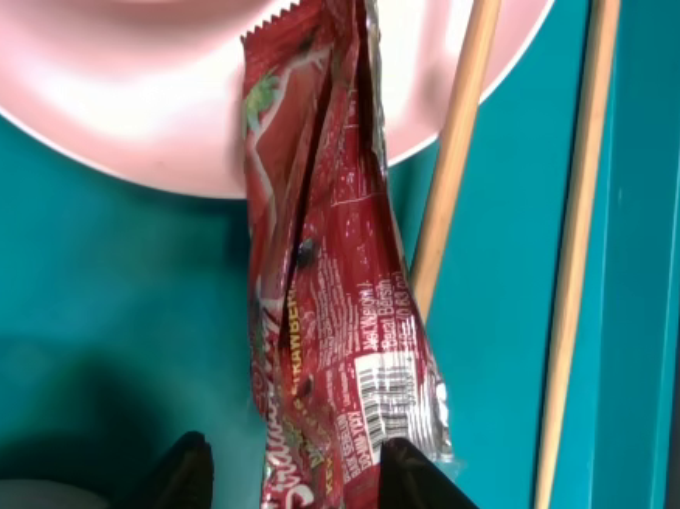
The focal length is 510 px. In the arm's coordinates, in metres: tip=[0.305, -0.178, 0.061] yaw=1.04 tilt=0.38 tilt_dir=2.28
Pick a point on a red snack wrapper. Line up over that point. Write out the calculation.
Red snack wrapper: at (346, 379)
Going straight down, the gripper lands at: (285, 432)
Error right in the image ≈ 0.018 m
Error up in the image ≈ 0.006 m
Image right, in the arm's axes = (cos(yaw), sin(yaw)) = (cos(1.04), sin(1.04)) = (0.506, 0.862)
Image up, in the arm's axes = (-sin(yaw), cos(yaw)) = (-0.862, 0.506)
Move = error right * image right + error up * image up = 0.018 * (0.506, 0.862) + 0.006 * (-0.862, 0.506) = (0.004, 0.019) m
New position = tip + move = (0.305, -0.178) + (0.004, 0.019) = (0.309, -0.159) m
Distance to move = sqrt(0.004^2 + 0.019^2) = 0.019 m
Lined up before the move (within 0.02 m)? 0.019 < 0.02, so yes
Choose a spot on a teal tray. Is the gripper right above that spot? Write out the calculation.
Teal tray: at (22, 286)
Going straight down, the gripper lands at: (285, 432)
Error right in the image ≈ -0.072 m
Error up in the image ≈ 0.026 m
Image right, in the arm's axes = (cos(yaw), sin(yaw)) = (cos(1.04), sin(1.04)) = (0.506, 0.862)
Image up, in the arm's axes = (-sin(yaw), cos(yaw)) = (-0.862, 0.506)
Move = error right * image right + error up * image up = -0.072 * (0.506, 0.862) + 0.026 * (-0.862, 0.506) = (-0.059, -0.049) m
New position = tip + move = (0.305, -0.178) + (-0.059, -0.049) = (0.246, -0.227) m
Distance to move = sqrt((-0.059)^2 + (-0.049)^2) = 0.077 m
Lined up (within 0.02 m)? 0.077 >= 0.02, so no
